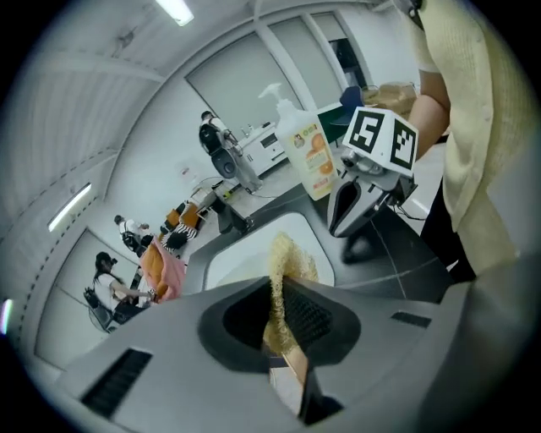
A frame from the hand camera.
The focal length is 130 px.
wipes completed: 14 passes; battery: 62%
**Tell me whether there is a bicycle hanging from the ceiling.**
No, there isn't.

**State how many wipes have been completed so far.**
14 passes

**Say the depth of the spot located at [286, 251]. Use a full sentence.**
The camera's distance to the spot located at [286, 251] comes out to 111 mm.

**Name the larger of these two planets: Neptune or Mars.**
Neptune

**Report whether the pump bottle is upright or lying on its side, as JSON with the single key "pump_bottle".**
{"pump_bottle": "upright"}

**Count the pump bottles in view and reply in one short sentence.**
There is one pump bottle.

